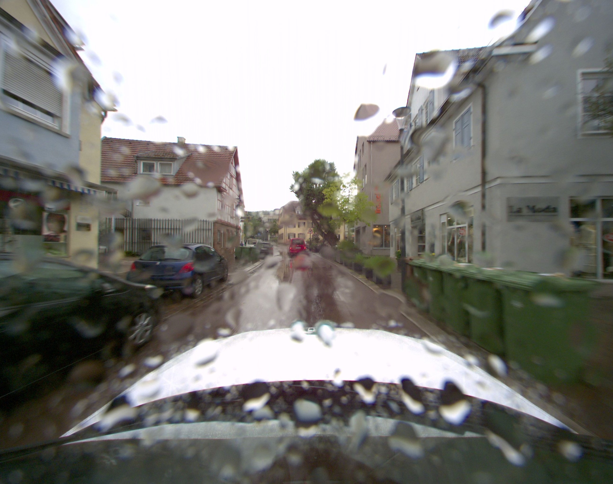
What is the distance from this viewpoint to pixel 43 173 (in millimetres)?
6280

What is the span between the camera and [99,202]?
27.4 feet

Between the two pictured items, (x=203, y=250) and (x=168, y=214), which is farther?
(x=168, y=214)

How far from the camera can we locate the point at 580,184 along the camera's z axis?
5.96 meters

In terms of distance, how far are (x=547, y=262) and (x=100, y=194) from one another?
1372cm

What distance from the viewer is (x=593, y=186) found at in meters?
5.93

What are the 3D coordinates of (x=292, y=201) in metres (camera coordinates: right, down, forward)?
(-5.30, -11.30, 66.63)

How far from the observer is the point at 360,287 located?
24.2 ft

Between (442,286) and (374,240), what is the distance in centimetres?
2407

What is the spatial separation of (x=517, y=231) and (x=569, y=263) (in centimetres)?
202

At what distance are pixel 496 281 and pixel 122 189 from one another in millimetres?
22592

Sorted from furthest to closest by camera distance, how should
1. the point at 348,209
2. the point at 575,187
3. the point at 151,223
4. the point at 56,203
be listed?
the point at 151,223 > the point at 348,209 > the point at 56,203 > the point at 575,187

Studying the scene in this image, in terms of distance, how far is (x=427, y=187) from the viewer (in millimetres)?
10629

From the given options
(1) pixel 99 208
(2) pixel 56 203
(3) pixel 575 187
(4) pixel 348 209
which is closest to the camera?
(3) pixel 575 187

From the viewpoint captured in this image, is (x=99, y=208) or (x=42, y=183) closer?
(x=42, y=183)

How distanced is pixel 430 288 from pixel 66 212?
1053 centimetres

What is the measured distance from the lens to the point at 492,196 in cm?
639

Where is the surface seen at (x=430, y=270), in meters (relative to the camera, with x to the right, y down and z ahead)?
(2.25, 0.56, 4.32)

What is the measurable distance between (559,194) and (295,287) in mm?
7687

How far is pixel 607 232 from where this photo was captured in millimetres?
6420

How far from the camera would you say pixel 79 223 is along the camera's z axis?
7.66 metres

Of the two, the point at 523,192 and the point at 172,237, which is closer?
the point at 523,192

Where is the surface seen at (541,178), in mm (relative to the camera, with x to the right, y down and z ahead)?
(6074, -1617, 6028)
